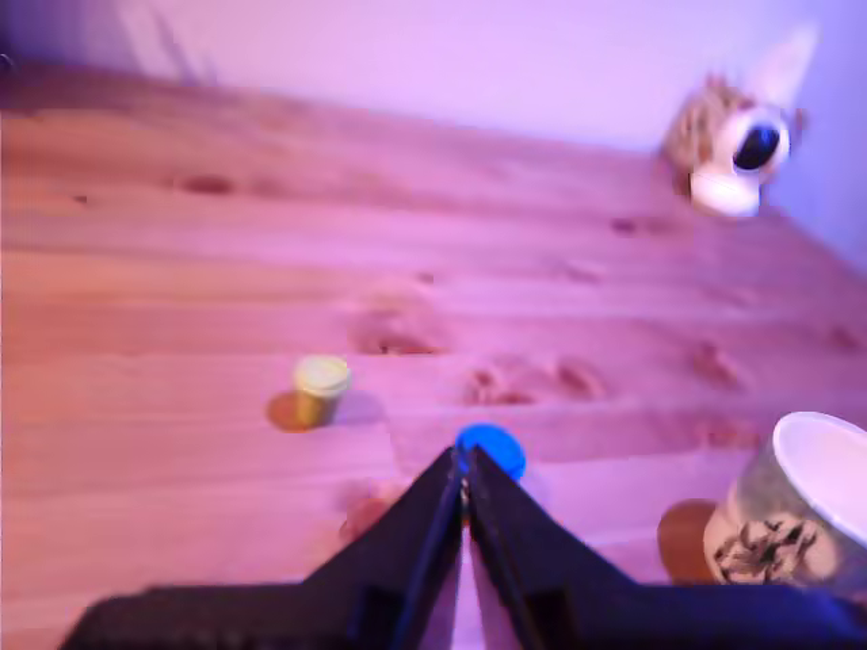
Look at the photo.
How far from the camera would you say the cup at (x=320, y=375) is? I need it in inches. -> about 12.7 inches
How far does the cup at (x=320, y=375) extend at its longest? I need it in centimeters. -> about 3.9 centimeters
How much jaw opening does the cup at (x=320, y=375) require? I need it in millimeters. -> about 25 millimeters
